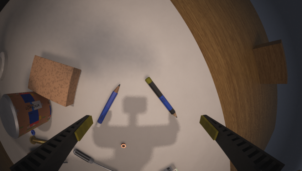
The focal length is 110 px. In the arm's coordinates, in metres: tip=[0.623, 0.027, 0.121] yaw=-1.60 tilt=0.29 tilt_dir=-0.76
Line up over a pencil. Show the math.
Pencil: at (160, 96)
Going straight down, the gripper lands at: (134, 101)
Offset right in the image ≈ 0.050 m
Offset up in the image ≈ 0.011 m
Image right, in the arm's axes = (cos(yaw), sin(yaw)) = (cos(-1.60), sin(-1.60)) = (-0.029, -1.000)
Image up, in the arm's axes = (-sin(yaw), cos(yaw)) = (1.000, -0.029)
Move = offset right · image right + offset up · image up = 0.050 · (-0.029, -1.000) + 0.011 · (1.000, -0.029) = (0.010, -0.050) m
Target = tip + move = (0.623, 0.027) + (0.010, -0.050) = (0.633, -0.023) m
Length of the move = √(0.010² + (-0.050)²) = 0.051 m
Already lined up (within 0.02 m)? 0.051 ≥ 0.02, so no
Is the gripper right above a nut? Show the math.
Nut: at (123, 144)
Going straight down, the gripper lands at: (134, 101)
Offset right in the image ≈ -0.027 m
Offset up in the image ≈ -0.091 m
Image right, in the arm's axes = (cos(yaw), sin(yaw)) = (cos(-1.60), sin(-1.60)) = (-0.029, -1.000)
Image up, in the arm's axes = (-sin(yaw), cos(yaw)) = (1.000, -0.029)
Move = offset right · image right + offset up · image up = -0.027 · (-0.029, -1.000) + (-0.091) · (1.000, -0.029) = (-0.090, 0.030) m
Target = tip + move = (0.623, 0.027) + (-0.090, 0.030) = (0.533, 0.057) m
Length of the move = √((-0.090)² + 0.030²) = 0.095 m
Lined up (within 0.02 m)? 0.095 ≥ 0.02, so no
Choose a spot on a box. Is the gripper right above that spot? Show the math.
Box: at (53, 80)
Going straight down, the gripper lands at: (134, 101)
Offset right in the image ≈ -0.153 m
Offset up in the image ≈ 0.041 m
Image right, in the arm's axes = (cos(yaw), sin(yaw)) = (cos(-1.60), sin(-1.60)) = (-0.029, -1.000)
Image up, in the arm's axes = (-sin(yaw), cos(yaw)) = (1.000, -0.029)
Move = offset right · image right + offset up · image up = -0.153 · (-0.029, -1.000) + 0.041 · (1.000, -0.029) = (0.045, 0.152) m
Target = tip + move = (0.623, 0.027) + (0.045, 0.152) = (0.668, 0.179) m
Length of the move = √(0.045² + 0.152²) = 0.159 m
Lined up (within 0.02 m)? 0.159 ≥ 0.02, so no
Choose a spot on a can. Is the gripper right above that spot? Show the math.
Can: at (36, 109)
Going straight down, the gripper lands at: (134, 101)
Offset right in the image ≈ -0.191 m
Offset up in the image ≈ -0.012 m
Image right, in the arm's axes = (cos(yaw), sin(yaw)) = (cos(-1.60), sin(-1.60)) = (-0.029, -1.000)
Image up, in the arm's axes = (-sin(yaw), cos(yaw)) = (1.000, -0.029)
Move = offset right · image right + offset up · image up = -0.191 · (-0.029, -1.000) + (-0.012) · (1.000, -0.029) = (-0.006, 0.191) m
Target = tip + move = (0.623, 0.027) + (-0.006, 0.191) = (0.617, 0.218) m
Length of the move = √((-0.006)² + 0.191²) = 0.191 m
Lined up (within 0.02 m)? 0.191 ≥ 0.02, so no
